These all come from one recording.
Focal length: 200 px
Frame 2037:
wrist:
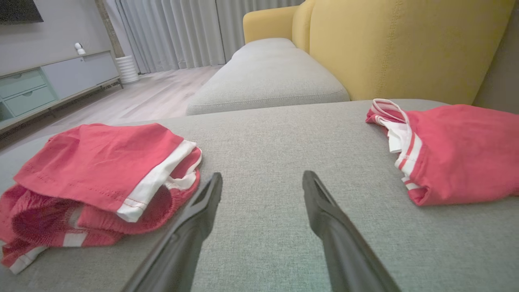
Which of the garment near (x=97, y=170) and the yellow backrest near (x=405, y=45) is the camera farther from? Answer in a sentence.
Of the garment near (x=97, y=170) and the yellow backrest near (x=405, y=45), the one with the larger depth is the yellow backrest.
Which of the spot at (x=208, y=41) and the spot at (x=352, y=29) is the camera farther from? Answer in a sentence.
Between the spot at (x=208, y=41) and the spot at (x=352, y=29), the object deeper in the scene is the spot at (x=208, y=41).
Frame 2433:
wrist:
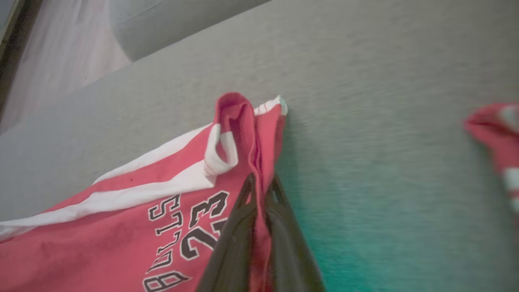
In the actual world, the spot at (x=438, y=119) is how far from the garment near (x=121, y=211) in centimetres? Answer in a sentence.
The vector from the spot at (x=438, y=119) to the garment near (x=121, y=211) has a length of 21.8 centimeters.
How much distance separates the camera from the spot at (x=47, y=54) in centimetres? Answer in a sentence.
Relative to the camera, the spot at (x=47, y=54) sits at a depth of 138.4 centimeters.
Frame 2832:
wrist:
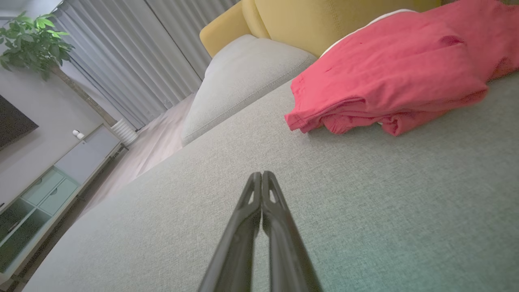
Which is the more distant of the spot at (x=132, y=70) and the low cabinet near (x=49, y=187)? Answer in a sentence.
Comparing how far the spot at (x=132, y=70) and the low cabinet near (x=49, y=187) are from the camera, the farther is the spot at (x=132, y=70).
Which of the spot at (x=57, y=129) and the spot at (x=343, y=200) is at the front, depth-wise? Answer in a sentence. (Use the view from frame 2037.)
Of the spot at (x=57, y=129) and the spot at (x=343, y=200), nearest the camera position is the spot at (x=343, y=200).
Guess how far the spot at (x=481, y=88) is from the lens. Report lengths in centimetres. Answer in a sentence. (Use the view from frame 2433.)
Measured from the camera, the spot at (x=481, y=88) is 10.0 centimeters away.
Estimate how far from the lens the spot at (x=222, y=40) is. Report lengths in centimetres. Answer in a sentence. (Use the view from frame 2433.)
The photo places the spot at (x=222, y=40) at a depth of 18.0 centimeters.
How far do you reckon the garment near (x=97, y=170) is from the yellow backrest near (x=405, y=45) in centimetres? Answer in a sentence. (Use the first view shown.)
The straight-line distance between the garment near (x=97, y=170) and the yellow backrest near (x=405, y=45) is 66.2 centimeters.
